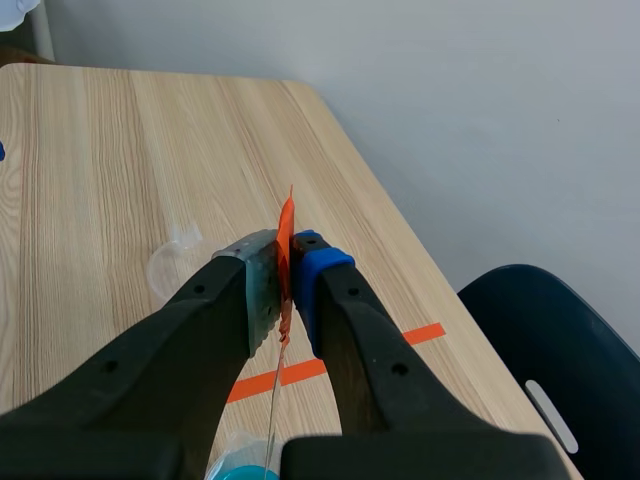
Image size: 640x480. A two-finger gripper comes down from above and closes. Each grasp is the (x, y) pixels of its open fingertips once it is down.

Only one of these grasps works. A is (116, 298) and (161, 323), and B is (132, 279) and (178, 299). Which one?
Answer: B

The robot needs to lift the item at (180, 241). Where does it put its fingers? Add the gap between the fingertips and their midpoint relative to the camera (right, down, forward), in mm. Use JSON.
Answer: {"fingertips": [[142, 254], [192, 275]], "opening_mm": 61, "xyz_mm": [-177, 30, 437]}

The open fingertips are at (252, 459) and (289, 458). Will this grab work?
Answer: No

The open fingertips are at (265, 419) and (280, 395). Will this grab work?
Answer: No

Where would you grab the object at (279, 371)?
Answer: [[259, 405], [286, 409]]

